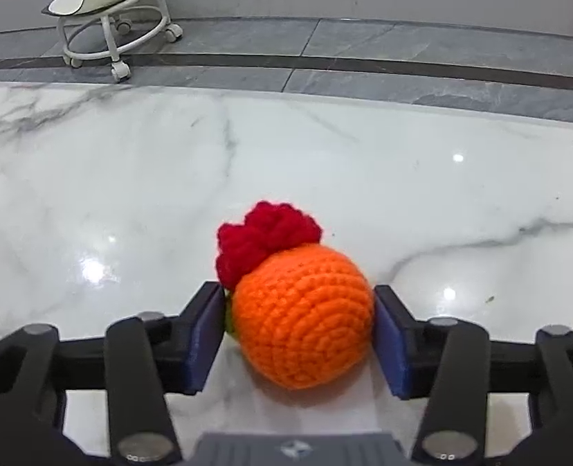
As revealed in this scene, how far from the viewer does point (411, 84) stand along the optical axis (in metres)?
1.01

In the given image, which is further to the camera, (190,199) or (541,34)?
(541,34)

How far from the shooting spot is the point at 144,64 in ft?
3.97

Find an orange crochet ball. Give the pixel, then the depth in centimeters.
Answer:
(305, 318), 12.1 centimeters

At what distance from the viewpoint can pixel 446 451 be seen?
0.06m

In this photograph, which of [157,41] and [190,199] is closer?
[190,199]

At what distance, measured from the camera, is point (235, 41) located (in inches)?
48.11

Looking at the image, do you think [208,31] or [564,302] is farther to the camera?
[208,31]

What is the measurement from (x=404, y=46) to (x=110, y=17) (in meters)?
0.69

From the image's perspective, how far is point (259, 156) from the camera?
24.7cm

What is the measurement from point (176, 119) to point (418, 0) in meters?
1.06

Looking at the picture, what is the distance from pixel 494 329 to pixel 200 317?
105mm

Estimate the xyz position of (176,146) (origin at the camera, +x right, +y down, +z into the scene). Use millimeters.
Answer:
(-57, -44, 262)

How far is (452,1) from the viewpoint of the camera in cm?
111.3

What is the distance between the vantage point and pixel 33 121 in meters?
0.30

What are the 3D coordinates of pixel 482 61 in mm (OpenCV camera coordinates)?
(430, -367, 1037)

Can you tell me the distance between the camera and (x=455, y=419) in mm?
68

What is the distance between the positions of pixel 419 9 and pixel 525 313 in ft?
3.81

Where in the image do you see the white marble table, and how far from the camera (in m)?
(32, 192), 0.251 m
